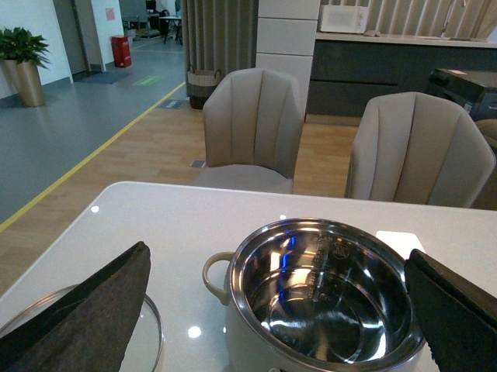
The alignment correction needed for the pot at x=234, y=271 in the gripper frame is 2.5 cm to the left and 20.9 cm down.
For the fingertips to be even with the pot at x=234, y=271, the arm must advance 20.5 cm.
